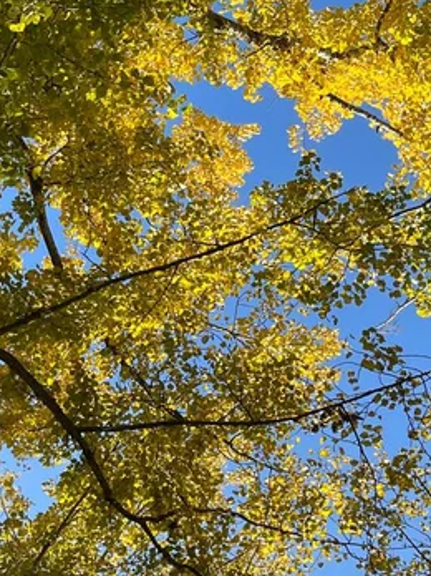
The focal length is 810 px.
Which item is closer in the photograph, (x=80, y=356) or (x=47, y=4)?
(x=47, y=4)

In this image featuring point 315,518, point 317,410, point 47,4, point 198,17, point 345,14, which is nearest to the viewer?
point 47,4

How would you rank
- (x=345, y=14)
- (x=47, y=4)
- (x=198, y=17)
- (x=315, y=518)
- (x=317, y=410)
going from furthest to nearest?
1. (x=345, y=14)
2. (x=198, y=17)
3. (x=315, y=518)
4. (x=317, y=410)
5. (x=47, y=4)

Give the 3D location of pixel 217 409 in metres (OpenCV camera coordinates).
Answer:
(0.03, 1.26, 8.30)

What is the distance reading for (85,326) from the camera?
731cm

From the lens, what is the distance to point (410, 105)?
1136 cm

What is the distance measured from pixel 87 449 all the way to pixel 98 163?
288cm

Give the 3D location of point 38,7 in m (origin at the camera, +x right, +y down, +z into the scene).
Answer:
(-0.89, -1.40, 4.16)

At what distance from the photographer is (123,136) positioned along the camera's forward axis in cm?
854

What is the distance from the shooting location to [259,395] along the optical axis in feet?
24.9

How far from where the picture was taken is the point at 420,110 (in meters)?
10.8

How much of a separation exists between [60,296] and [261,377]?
2087 mm

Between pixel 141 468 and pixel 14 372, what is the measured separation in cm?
156

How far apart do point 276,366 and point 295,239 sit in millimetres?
1341

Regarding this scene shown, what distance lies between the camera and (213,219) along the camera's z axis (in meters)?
7.89

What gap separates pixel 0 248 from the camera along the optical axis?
968 centimetres

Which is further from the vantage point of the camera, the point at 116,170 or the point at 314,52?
the point at 314,52

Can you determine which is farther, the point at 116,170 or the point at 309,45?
the point at 309,45

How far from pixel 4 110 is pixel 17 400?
3329 mm

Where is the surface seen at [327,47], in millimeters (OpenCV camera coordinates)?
(1581, -3389, 11820)

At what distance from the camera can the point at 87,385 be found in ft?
25.0

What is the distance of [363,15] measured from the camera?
1152cm

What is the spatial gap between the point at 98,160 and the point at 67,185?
19.6 inches
